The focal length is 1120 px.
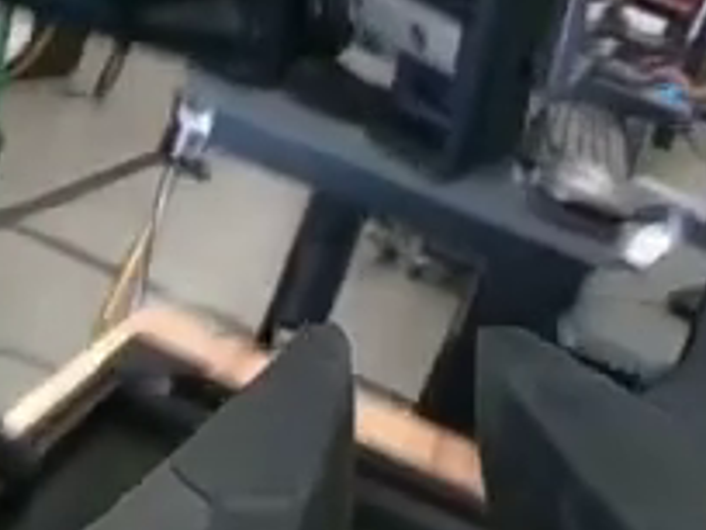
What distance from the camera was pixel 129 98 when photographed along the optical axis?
4.685 meters

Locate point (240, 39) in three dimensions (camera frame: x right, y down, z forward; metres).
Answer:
(-0.029, -0.058, 0.282)

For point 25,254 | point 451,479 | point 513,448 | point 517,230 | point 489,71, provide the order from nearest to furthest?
point 513,448, point 489,71, point 451,479, point 517,230, point 25,254

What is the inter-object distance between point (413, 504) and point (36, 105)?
11.990 feet

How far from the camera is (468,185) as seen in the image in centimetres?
106.9

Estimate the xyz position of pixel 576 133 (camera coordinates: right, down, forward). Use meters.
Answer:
(0.253, -0.151, 1.274)

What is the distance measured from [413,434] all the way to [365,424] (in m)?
0.047

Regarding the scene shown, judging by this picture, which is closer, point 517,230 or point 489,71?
point 489,71

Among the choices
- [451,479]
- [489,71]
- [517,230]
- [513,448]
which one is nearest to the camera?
[513,448]

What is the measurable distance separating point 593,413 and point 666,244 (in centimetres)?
145.6

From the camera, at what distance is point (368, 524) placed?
2.382 feet

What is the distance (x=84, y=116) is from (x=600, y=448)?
4.348 meters

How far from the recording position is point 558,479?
80mm

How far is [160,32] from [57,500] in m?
0.416

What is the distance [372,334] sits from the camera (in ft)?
10.620

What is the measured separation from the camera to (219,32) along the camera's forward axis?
11.01 inches

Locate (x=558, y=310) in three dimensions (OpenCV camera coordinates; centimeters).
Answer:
(19.1, 4.0, 106.0)

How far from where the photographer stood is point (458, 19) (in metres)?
0.252

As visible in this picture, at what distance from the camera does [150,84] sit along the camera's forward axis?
4.961 metres

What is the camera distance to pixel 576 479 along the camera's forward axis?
76 millimetres

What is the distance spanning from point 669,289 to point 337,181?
455 mm
